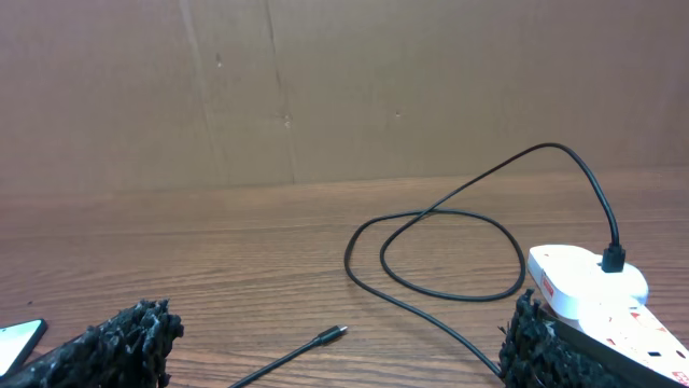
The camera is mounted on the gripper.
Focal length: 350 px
Euclidean distance to the connector at column 614, row 253 from fingertips (inches) ... 11
finger alignment to the phone (inches; positive means right and down) ... [-13, 8]
tool tip to the phone along axis (inches) ... 7
